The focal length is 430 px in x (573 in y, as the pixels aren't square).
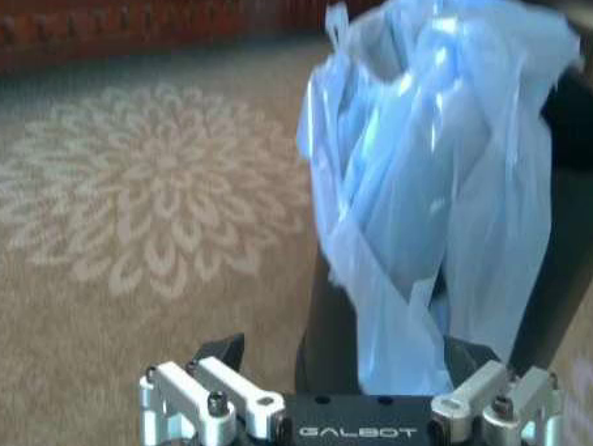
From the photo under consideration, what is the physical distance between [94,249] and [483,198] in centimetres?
46.2

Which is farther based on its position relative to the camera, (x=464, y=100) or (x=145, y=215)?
(x=145, y=215)

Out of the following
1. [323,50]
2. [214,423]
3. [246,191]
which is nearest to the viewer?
[214,423]

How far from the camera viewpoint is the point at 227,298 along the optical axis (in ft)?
1.680

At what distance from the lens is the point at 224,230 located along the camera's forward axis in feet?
1.920

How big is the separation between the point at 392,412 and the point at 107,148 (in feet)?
2.099

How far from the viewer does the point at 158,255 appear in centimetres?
53.9

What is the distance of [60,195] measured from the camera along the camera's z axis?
0.587 m

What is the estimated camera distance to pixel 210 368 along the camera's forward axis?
6.01 inches

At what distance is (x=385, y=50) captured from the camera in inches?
13.89

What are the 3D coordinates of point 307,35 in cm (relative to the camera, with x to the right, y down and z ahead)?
(3.2, -38.0, 114.1)

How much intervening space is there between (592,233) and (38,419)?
454 millimetres

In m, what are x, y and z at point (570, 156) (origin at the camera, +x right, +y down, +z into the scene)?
(0.239, -0.044, 0.354)

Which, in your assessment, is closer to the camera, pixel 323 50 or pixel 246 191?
pixel 246 191

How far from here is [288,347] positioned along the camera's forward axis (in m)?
0.480

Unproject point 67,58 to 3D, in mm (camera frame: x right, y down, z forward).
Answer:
(-347, -188, 663)

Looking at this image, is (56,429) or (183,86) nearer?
(56,429)

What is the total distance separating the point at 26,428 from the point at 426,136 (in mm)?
382

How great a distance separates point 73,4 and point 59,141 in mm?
154

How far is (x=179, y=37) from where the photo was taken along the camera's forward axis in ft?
2.516

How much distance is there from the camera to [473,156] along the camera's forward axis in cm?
22.4

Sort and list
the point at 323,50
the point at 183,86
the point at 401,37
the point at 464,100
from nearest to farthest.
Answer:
the point at 464,100
the point at 401,37
the point at 183,86
the point at 323,50

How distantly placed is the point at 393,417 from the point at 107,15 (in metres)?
0.694
